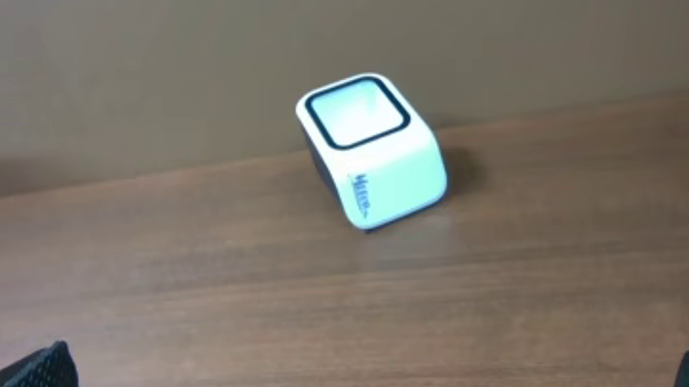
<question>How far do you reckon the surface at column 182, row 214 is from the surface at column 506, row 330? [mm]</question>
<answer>~361mm.</answer>
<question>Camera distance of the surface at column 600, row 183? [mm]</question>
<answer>~460mm.</answer>
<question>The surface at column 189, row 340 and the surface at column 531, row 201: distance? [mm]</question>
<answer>~267mm.</answer>
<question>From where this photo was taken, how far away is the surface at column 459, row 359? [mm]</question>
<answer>~351mm.</answer>
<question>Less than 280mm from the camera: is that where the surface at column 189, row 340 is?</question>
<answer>No.</answer>
